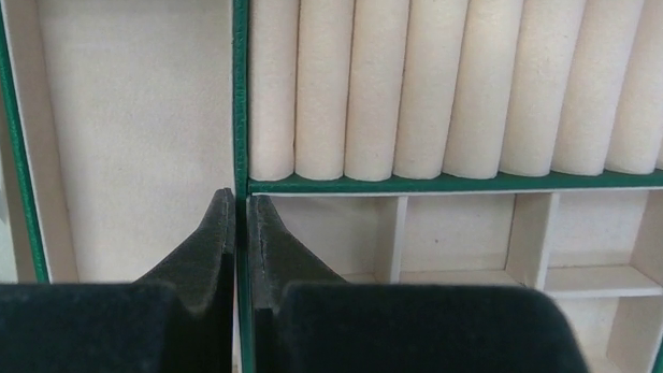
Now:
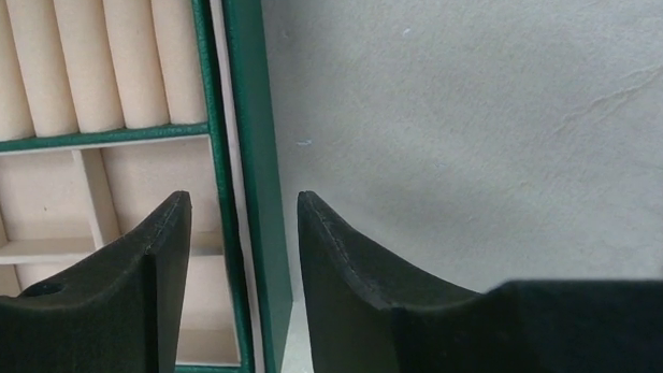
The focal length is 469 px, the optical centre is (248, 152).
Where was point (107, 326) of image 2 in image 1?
on the gripper
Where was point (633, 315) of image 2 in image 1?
on the gripper
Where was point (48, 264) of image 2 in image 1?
hidden
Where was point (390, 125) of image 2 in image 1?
hidden
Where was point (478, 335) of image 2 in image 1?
on the gripper
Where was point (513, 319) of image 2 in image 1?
on the gripper
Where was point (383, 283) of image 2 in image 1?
on the gripper
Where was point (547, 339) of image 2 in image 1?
on the gripper
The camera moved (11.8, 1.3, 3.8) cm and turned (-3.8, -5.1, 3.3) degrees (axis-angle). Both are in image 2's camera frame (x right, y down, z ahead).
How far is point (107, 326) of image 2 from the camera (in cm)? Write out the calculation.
Match in image 1: it moves with the camera, so can't triangulate
Estimated depth ≈ 6.2 cm
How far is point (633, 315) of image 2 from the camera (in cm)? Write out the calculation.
Match in image 1: it moves with the camera, so can't triangulate
Estimated depth ≈ 3.2 cm
